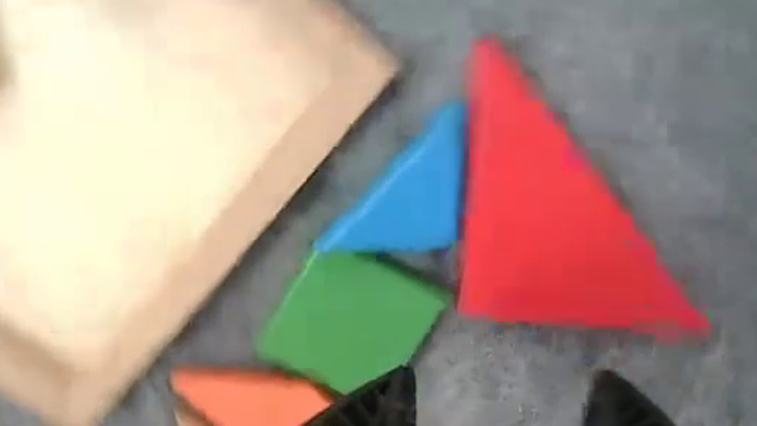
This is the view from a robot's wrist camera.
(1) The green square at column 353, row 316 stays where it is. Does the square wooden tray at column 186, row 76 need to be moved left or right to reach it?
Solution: Right.
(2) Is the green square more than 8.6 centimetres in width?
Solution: No.
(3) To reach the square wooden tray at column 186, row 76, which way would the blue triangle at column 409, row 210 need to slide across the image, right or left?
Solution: Left.
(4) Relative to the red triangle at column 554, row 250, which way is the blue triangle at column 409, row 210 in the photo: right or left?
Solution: Left.
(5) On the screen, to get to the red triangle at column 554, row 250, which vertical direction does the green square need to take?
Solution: Up.
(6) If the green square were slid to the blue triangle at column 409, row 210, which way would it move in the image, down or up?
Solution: Up.
